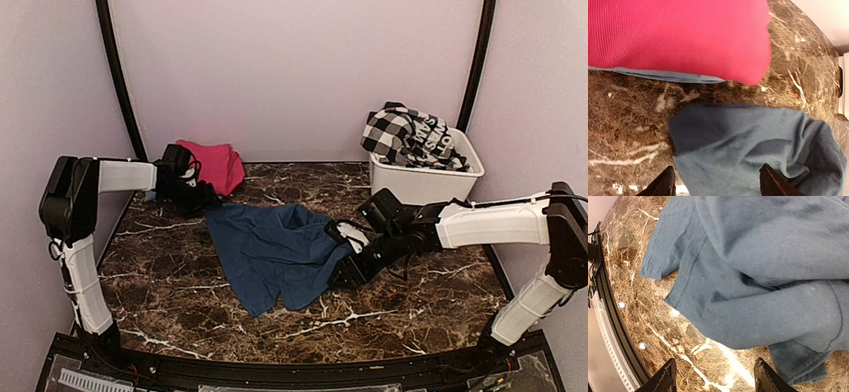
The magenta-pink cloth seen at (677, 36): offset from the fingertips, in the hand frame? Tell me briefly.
Should be 0.022 metres left, 0.089 metres up and 0.013 metres forward.
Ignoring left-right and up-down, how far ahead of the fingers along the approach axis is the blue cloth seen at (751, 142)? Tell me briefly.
0.057 metres in the pointing direction.
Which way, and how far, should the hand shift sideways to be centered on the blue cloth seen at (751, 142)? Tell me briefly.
Maybe 0.040 metres right.
